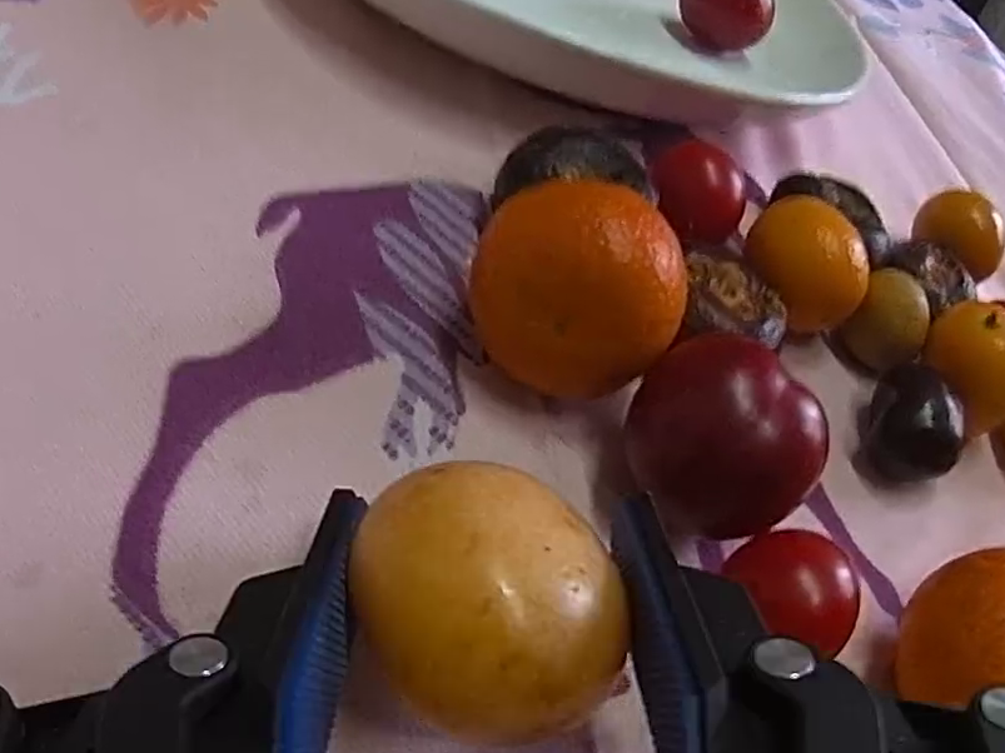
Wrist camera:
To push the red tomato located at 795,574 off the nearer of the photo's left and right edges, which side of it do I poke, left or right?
left
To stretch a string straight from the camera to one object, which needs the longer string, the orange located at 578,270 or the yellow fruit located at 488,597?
the orange
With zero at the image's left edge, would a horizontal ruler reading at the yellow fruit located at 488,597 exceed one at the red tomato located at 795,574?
no
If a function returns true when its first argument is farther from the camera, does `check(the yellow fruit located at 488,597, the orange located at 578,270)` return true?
no
